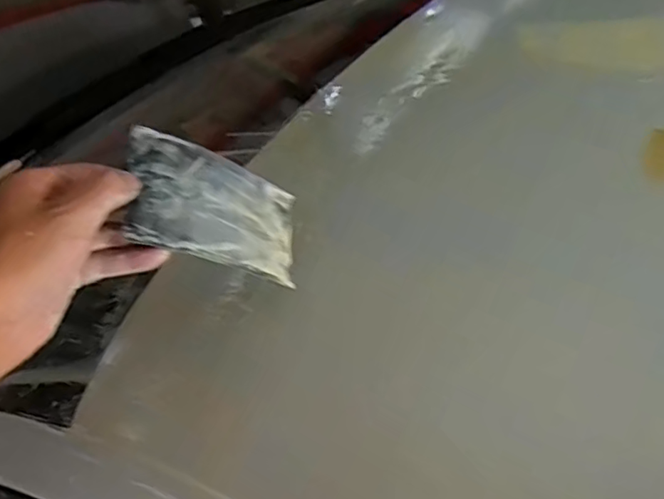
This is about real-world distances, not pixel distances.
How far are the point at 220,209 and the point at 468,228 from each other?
316mm

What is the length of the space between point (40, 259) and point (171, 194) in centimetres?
8.9

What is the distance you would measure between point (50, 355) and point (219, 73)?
1047 mm

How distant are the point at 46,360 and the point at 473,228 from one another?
0.431 m

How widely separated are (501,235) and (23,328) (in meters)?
0.465

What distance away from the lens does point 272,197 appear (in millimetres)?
425

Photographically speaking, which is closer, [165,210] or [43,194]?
[43,194]

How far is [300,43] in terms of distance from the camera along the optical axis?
1.434 meters

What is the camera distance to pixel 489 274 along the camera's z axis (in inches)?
23.57

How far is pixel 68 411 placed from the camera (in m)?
0.445

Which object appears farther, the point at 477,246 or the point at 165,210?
the point at 477,246

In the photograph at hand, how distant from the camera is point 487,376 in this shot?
23.09 inches

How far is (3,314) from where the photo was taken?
26.4cm

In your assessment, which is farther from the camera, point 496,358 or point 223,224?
point 496,358

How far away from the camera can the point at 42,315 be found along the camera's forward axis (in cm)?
28.4

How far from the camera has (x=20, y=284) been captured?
26.6 centimetres

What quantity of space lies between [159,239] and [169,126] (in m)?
1.100

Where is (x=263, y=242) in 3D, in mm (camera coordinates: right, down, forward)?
(-48, -5, 400)

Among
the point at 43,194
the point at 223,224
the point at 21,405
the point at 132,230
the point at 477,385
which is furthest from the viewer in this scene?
the point at 477,385

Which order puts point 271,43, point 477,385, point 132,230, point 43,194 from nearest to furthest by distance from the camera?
point 43,194
point 132,230
point 477,385
point 271,43

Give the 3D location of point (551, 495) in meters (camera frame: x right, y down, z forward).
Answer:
(0.215, 0.240, 0.548)

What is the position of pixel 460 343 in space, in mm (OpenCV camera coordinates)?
(136, 99, 593)

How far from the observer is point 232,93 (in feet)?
4.603
